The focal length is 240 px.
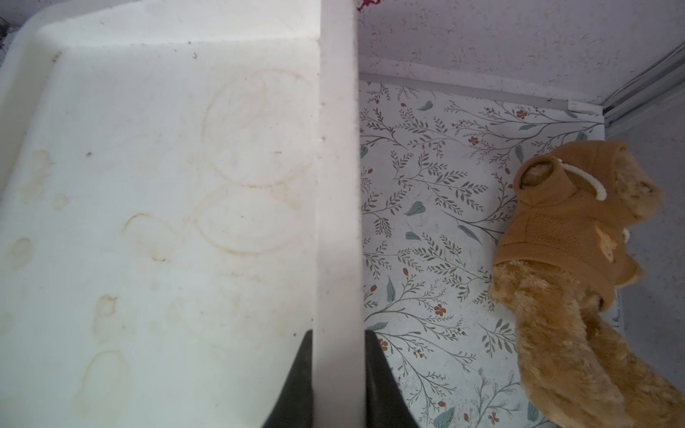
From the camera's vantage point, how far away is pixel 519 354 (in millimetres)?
237

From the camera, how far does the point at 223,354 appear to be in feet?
0.306

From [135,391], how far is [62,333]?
44mm

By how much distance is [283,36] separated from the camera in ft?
0.418

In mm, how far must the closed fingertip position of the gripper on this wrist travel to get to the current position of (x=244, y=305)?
42

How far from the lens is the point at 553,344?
21.4 centimetres

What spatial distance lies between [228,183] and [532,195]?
300 mm

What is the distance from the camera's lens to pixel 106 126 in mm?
125

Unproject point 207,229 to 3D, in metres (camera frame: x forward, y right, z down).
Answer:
(0.106, -0.058, 0.008)

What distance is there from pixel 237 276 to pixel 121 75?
12.7cm

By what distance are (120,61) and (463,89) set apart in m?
0.452

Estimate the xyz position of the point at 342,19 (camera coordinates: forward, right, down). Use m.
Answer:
(0.093, 0.001, -0.069)

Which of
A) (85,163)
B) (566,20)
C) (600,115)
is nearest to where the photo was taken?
(85,163)

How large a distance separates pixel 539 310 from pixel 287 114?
0.286 metres

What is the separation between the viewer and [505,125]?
383mm

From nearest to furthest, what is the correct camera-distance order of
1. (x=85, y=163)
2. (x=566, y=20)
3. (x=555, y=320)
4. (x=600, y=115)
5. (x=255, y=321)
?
(x=255, y=321) < (x=85, y=163) < (x=555, y=320) < (x=566, y=20) < (x=600, y=115)

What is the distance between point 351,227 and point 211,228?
7.0 cm

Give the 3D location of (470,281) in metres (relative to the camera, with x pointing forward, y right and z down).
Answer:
(0.332, 0.181, 0.092)

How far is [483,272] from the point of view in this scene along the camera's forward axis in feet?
1.094

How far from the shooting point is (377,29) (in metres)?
0.372

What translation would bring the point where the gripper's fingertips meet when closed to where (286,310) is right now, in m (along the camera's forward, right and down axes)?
(0.000, -0.022, -0.013)

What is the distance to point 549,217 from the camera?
26.0 cm

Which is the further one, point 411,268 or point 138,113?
point 411,268

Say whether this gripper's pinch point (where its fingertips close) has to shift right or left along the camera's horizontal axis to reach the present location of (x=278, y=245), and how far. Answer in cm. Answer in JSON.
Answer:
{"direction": "left", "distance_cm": 2.7}

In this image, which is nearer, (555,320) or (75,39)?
(75,39)

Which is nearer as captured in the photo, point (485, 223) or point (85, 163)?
point (85, 163)

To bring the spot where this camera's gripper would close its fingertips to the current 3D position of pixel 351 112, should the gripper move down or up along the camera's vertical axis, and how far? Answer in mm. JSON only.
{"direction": "up", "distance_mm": 82}
